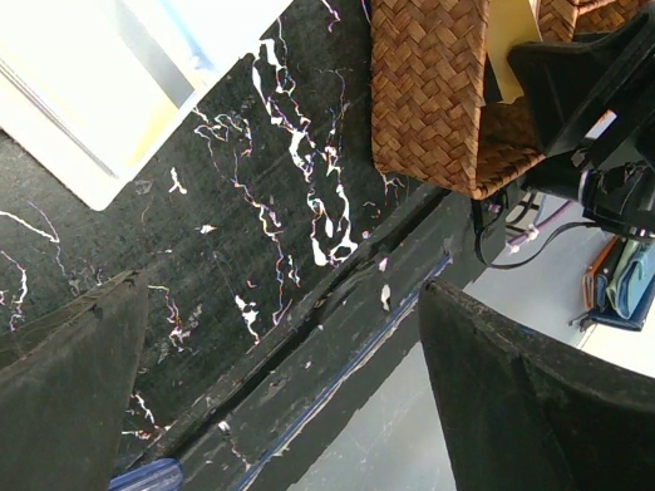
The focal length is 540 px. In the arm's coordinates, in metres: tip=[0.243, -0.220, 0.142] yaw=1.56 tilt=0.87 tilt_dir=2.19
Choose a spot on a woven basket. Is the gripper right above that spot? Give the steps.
Woven basket: pixel (456, 141)
Spot straight below the gripper: (84, 176)
Gap right in the picture ≈ 0.191 m
Gap up in the picture ≈ -0.008 m (measured parallel to the ground, though from here the point appears above the landing spot)
Picture right, in the arm's axes = (cos(yaw), sin(yaw)) = (cos(1.56), sin(1.56)) = (0.011, 1.000)
Picture up, in the arm's axes = (-sin(yaw), cos(yaw)) = (-1.000, 0.011)
Move = gap right × picture right + gap up × picture up = 0.191 × (0.011, 1.000) + (-0.008) × (-1.000, 0.011) = (0.010, 0.191) m
Target = tip + move = (0.243, -0.220) + (0.010, 0.191) = (0.253, -0.029) m
Distance to move = √(0.010² + 0.191²) = 0.191 m
Lined up (within 0.02 m)? 0.191 ≥ 0.02, so no
